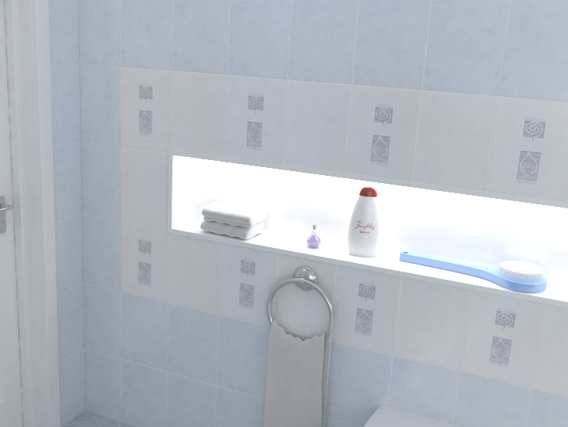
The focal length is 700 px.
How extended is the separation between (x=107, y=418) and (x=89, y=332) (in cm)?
44

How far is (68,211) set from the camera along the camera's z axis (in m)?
3.07

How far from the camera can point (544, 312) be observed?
2428 millimetres

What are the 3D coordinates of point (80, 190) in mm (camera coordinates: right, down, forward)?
(-916, -103, 3127)

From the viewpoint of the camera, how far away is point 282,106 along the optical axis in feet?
8.74

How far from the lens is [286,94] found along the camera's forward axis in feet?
8.70

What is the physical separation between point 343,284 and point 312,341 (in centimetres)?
26

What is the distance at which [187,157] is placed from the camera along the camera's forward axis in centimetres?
301

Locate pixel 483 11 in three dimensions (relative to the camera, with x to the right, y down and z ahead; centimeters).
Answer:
(65, -66, 232)

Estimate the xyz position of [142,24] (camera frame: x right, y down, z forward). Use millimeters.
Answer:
(-575, -765, 2839)

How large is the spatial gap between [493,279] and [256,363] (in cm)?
103

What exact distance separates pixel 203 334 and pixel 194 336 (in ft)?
0.17

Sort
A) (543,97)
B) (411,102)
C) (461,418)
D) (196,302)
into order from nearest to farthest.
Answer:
(543,97) < (411,102) < (461,418) < (196,302)

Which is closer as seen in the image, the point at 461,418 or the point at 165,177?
the point at 461,418

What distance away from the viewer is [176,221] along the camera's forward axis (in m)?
3.00

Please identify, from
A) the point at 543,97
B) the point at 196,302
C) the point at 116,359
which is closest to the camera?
the point at 543,97

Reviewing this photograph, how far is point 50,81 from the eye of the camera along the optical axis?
111 inches

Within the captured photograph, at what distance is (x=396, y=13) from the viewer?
2428 millimetres

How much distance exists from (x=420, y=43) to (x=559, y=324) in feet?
3.50

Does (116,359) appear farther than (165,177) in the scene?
Yes

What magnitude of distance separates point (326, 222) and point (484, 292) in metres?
0.71

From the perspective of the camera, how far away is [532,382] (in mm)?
2494

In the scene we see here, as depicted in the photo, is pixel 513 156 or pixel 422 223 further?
pixel 422 223
